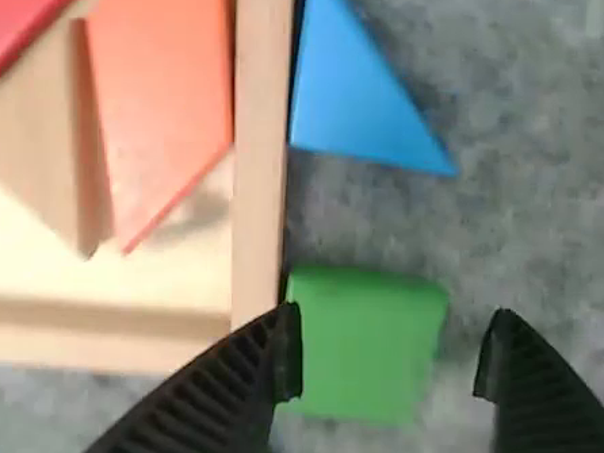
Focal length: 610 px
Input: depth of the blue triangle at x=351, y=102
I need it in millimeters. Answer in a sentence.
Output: Relative to the camera, the blue triangle at x=351, y=102 sits at a depth of 121mm.
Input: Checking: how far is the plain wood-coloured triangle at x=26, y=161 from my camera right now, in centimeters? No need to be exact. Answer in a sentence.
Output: The camera is separated from the plain wood-coloured triangle at x=26, y=161 by 13cm.
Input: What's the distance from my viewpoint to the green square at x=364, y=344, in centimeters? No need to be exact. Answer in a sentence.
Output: The green square at x=364, y=344 lies at roughly 14cm from the camera.
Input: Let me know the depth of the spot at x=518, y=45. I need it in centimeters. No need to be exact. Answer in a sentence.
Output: The estimated depth of the spot at x=518, y=45 from the camera is 12cm.
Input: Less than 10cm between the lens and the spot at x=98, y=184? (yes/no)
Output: no
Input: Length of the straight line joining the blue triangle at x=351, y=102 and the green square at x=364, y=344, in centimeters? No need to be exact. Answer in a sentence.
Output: In the real scene, the blue triangle at x=351, y=102 and the green square at x=364, y=344 are separated by 5cm, point to point.
